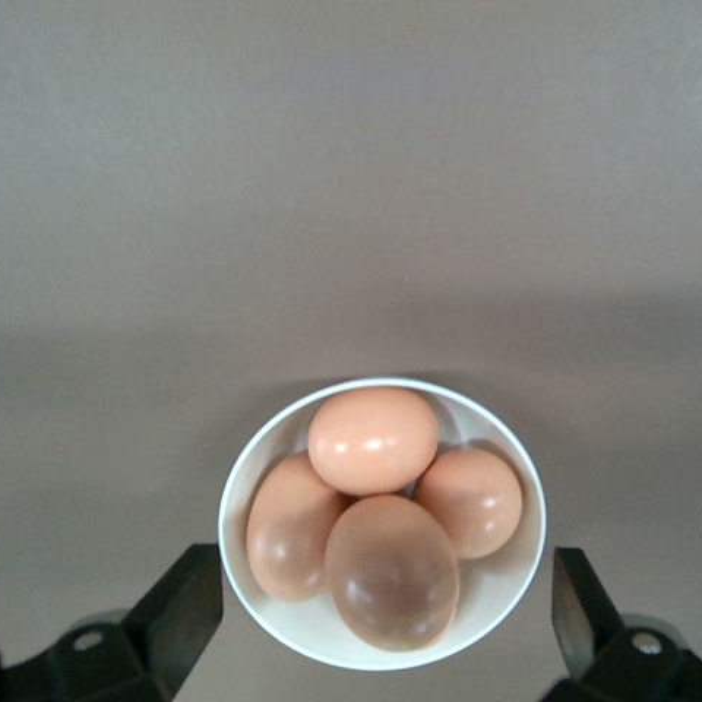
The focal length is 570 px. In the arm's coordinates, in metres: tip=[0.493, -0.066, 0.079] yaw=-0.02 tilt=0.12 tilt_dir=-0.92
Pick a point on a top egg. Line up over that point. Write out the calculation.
Top egg: at (373, 440)
Going straight down, the gripper lands at: (389, 506)
Error right in the picture: about -0.004 m
Error up in the picture: about 0.020 m
Picture right, in the arm's axes = (cos(yaw), sin(yaw)) = (cos(-0.02), sin(-0.02)) = (1.000, -0.020)
Picture up, in the arm's axes = (-sin(yaw), cos(yaw)) = (0.020, 1.000)
Move = error right * picture right + error up * picture up = -0.004 * (1.000, -0.020) + 0.020 * (0.020, 1.000) = (-0.004, 0.020) m
New position = tip + move = (0.493, -0.066) + (-0.004, 0.020) = (0.489, -0.046) m
Length of the move = sqrt((-0.004)^2 + 0.020^2) = 0.02040 m
Lined up to begin with (within 0.02 m)? 0.02040 >= 0.02, so no
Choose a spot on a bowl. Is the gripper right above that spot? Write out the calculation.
Bowl: at (506, 600)
Going straight down, the gripper lands at: (389, 506)
Error right in the picture: about 0.045 m
Error up in the picture: about -0.048 m
Picture right, in the arm's axes = (cos(yaw), sin(yaw)) = (cos(-0.02), sin(-0.02)) = (1.000, -0.020)
Picture up, in the arm's axes = (-sin(yaw), cos(yaw)) = (0.020, 1.000)
Move = error right * picture right + error up * picture up = 0.045 * (1.000, -0.020) + (-0.048) * (0.020, 1.000) = (0.044, -0.049) m
New position = tip + move = (0.493, -0.066) + (0.044, -0.049) = (0.537, -0.115) m
Length of the move = sqrt(0.044^2 + (-0.049)^2) = 0.066 m
Lined up (within 0.02 m)? 0.066 >= 0.02, so no
